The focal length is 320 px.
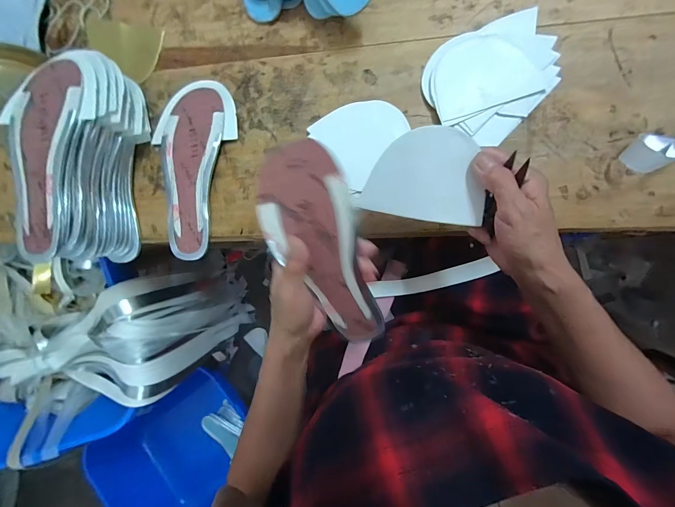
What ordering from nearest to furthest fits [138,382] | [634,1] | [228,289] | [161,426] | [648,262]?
[634,1], [138,382], [228,289], [648,262], [161,426]

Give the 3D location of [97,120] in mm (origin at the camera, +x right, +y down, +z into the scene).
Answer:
(-284, -158, 373)

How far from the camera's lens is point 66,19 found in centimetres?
46.2

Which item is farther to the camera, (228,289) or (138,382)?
(228,289)

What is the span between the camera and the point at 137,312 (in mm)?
561

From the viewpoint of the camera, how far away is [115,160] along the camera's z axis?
1.332 ft

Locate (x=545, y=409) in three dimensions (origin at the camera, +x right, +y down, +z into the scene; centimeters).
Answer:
(14.4, 10.8, 21.8)

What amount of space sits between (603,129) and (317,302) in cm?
38.0

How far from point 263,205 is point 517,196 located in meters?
0.21

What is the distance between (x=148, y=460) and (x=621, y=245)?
170.2 cm

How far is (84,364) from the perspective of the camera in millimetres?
621

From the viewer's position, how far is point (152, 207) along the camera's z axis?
0.44 meters

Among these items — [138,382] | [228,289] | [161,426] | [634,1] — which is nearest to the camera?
[634,1]

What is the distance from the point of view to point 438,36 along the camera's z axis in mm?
387

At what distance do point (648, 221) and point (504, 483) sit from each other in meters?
0.35

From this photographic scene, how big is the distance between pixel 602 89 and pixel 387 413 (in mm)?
423

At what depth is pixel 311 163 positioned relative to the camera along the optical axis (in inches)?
9.91

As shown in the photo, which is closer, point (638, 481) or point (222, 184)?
point (638, 481)

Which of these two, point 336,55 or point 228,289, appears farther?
point 228,289

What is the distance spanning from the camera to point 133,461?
110.8 centimetres

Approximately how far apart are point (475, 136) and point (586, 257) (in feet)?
2.63

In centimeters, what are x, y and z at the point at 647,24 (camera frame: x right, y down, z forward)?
(34.8, -25.6, 35.3)

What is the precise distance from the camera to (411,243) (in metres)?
0.51
